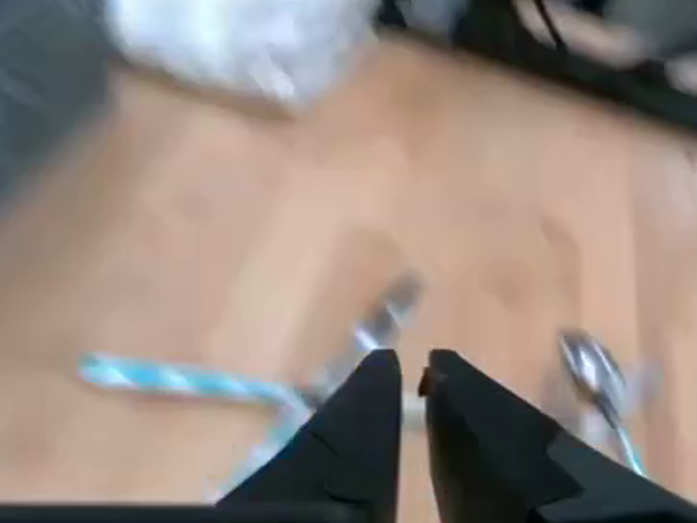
Distance, the spot at column 643, row 425 to the spot at column 120, row 327?
(A) 17 centimeters (B) 24 centimeters (C) 34 centimeters (D) 12 centimeters
-> C
Camera distance of the spot at column 387, row 263?
(A) 84 centimeters (B) 157 centimeters (C) 45 centimeters
-> C
How far away from the viewer does the spot at column 323, row 325 sit?
(A) 20 centimeters (B) 41 centimeters
-> B
what is distance of the spot at column 49, row 132 to the camera
(A) 43 centimeters (B) 21 centimeters (C) 86 centimeters
-> A
Tell me by how much the spot at column 161, row 95 is farther from the camera than the spot at column 120, row 327.
(A) 15 centimeters (B) 28 centimeters
-> A
Does the gap between the lens and the spot at column 696, row 105 exceed 130 centimeters?
(A) Yes (B) No
-> B
I need to know if the spot at column 643, row 425 is closer than 18 centimeters to the camera.
(A) No (B) Yes
-> A
Give an estimate of the distance between the spot at column 49, row 132 and the spot at column 696, row 105.
(A) 101 centimeters (B) 162 centimeters (C) 63 centimeters
-> C
